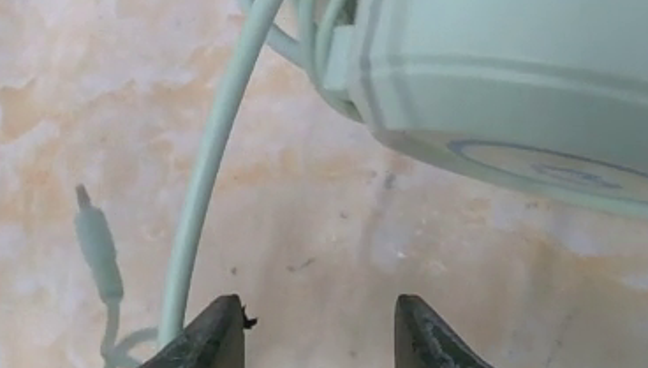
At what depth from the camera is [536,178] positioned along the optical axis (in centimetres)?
16.9

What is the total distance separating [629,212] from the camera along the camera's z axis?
18.8 centimetres

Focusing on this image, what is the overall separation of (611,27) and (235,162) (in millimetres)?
184

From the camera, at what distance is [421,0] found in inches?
4.86

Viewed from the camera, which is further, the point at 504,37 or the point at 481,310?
the point at 481,310

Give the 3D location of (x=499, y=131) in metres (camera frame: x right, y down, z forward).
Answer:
(0.028, -0.008, 0.120)

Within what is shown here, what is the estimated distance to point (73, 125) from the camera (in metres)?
0.337

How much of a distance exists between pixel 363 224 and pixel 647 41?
0.142 metres

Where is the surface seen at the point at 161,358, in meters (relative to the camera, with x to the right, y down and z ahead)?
(-0.023, 0.025, 0.108)

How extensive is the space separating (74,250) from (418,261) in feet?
0.538

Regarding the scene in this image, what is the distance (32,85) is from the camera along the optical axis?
0.361 m

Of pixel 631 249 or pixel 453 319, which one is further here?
pixel 453 319

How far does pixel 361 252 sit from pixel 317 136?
0.044 meters

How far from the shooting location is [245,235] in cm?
26.7

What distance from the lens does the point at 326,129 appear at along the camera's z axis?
25.4cm

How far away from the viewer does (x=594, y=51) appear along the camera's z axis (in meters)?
0.107

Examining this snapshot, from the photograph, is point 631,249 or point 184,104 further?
point 184,104
